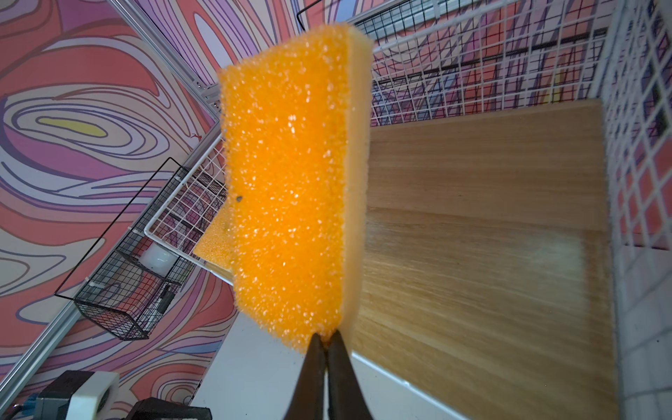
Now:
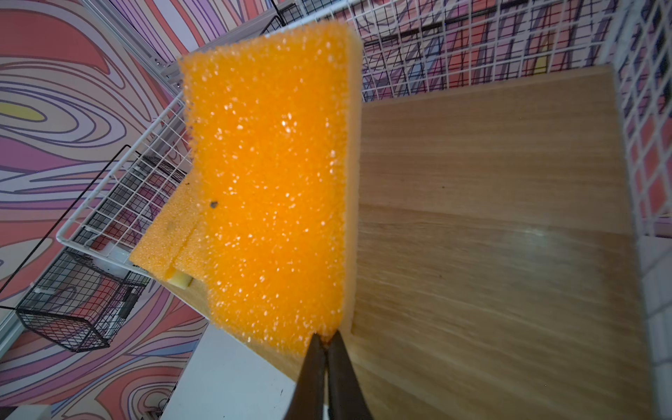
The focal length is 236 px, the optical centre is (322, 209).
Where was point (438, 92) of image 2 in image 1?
[455, 118]
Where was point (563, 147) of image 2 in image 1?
[558, 164]
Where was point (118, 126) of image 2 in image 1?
[163, 141]
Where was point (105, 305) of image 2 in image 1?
[145, 301]
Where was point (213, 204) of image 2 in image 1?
moved
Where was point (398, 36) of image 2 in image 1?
[421, 73]
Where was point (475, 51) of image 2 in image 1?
[486, 87]
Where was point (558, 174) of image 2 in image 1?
[553, 185]
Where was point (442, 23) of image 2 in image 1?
[458, 65]
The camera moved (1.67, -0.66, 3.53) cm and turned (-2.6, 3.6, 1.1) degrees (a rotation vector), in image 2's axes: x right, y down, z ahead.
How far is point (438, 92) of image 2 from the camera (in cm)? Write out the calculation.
In image 1: (455, 118)
Lens distortion: small, but non-square pixels can throw off triangulation
Depth by eye ≈ 16.6 cm
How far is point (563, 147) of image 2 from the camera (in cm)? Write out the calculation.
In image 1: (558, 164)
Lens distortion: small
Without the rotation = (558, 164) rotated by (2.6, -3.6, -1.1) degrees = (531, 152)
Disparity in x = 531 - 563 = -32 px
Pixels from centre = 531 - 322 = 209 px
Depth = (focal length × move right - pixels from centre × move ahead) / disparity = (236 × 1.67 - 209 × 3.53) / (-32) = (394.12 - 737.77) / (-32) = -343.65 / (-32) = 10.7 cm
